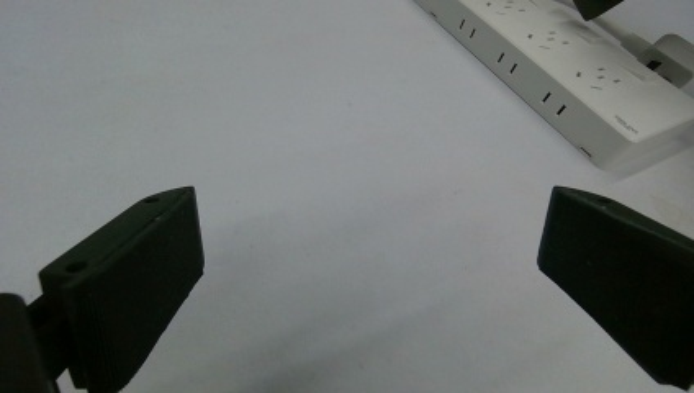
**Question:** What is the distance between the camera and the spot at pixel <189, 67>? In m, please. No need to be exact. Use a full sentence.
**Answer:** The estimated depth of the spot at pixel <189, 67> from the camera is 0.21 m.

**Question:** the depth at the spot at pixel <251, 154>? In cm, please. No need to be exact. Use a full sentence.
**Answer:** The camera sees the spot at pixel <251, 154> at a depth of 17 cm.

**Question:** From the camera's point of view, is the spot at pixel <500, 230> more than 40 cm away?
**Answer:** No

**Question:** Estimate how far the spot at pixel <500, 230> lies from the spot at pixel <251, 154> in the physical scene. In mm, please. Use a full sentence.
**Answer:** A straight line from the spot at pixel <251, 154> to the spot at pixel <500, 230> would be 126 mm long.

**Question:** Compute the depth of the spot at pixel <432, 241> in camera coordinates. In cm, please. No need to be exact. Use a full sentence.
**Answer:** From the lens, the spot at pixel <432, 241> is about 16 cm away.

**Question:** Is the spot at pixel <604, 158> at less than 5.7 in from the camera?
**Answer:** No

